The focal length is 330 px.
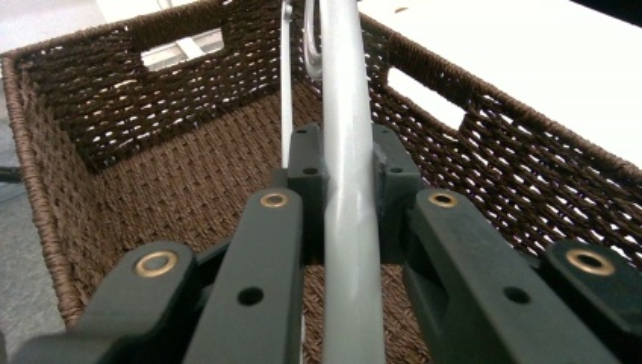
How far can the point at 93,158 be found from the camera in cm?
30.6

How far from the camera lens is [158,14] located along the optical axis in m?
0.282

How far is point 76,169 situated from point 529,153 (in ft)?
1.094

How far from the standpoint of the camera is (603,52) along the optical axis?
19.03 inches

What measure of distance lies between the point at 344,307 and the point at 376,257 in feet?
0.050

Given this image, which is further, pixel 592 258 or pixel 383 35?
pixel 383 35

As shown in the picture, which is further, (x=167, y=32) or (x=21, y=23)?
(x=21, y=23)

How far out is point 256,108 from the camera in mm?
375

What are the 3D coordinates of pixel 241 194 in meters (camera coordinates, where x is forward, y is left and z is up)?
(0.299, 0.072, -0.011)

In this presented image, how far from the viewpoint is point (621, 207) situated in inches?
7.48

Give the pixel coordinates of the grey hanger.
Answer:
(344, 188)

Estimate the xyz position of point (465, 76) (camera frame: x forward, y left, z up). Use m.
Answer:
(0.232, -0.102, 0.075)

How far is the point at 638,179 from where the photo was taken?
0.177m

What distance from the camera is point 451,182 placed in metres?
0.288

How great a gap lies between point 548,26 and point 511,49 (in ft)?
0.386

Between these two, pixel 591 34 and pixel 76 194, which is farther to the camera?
pixel 591 34

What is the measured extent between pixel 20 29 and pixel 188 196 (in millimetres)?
412

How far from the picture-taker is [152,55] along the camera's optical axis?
1.401 feet
